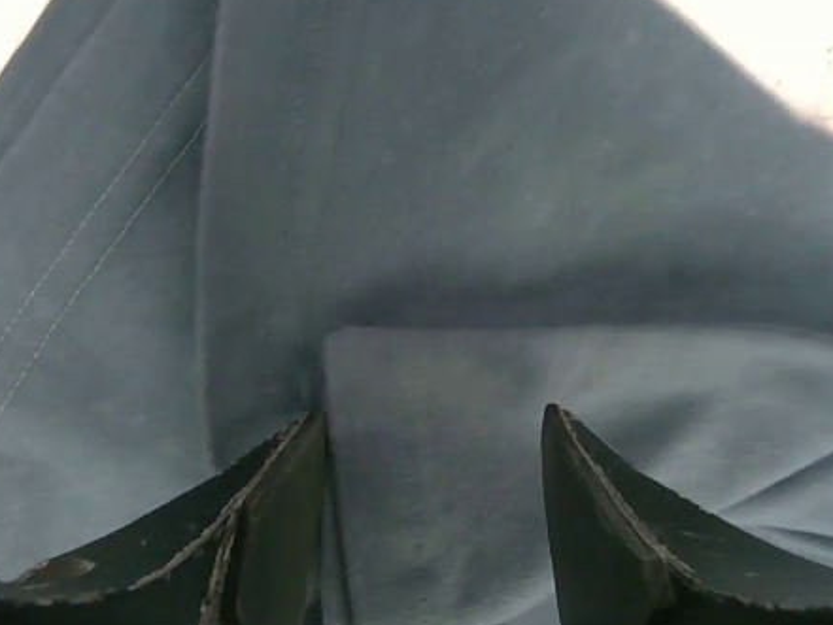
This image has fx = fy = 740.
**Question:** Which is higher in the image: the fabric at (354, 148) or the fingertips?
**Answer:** the fabric at (354, 148)

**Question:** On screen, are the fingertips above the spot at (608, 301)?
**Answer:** no

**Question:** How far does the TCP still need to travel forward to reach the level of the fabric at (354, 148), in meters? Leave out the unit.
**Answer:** 0.03

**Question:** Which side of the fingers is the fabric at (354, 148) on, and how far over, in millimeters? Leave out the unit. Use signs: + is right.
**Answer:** -14

